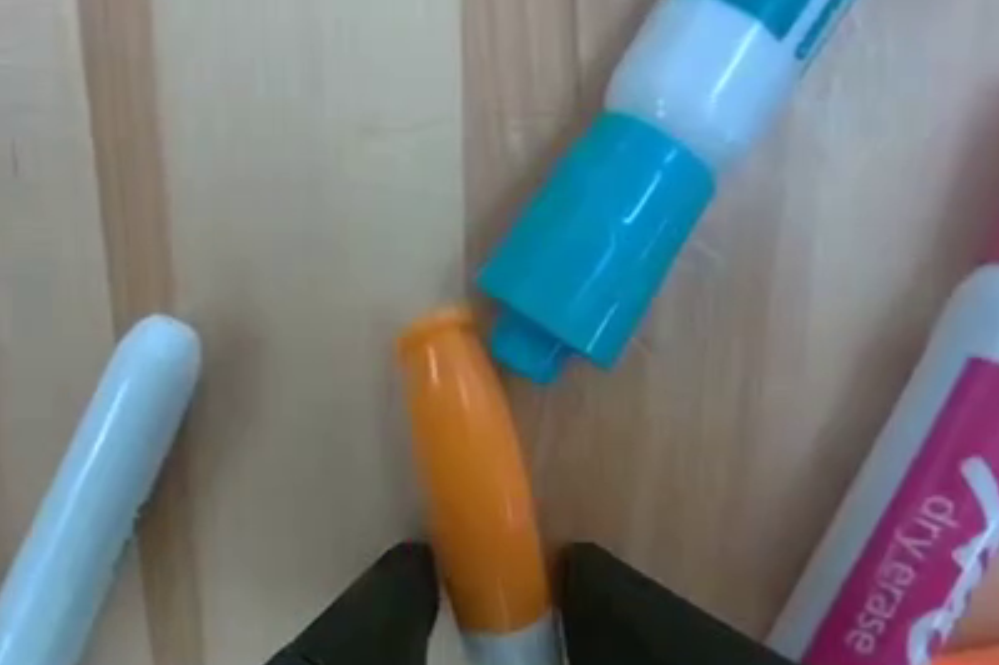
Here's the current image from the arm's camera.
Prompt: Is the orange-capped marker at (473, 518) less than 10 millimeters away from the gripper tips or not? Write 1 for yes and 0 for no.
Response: 0

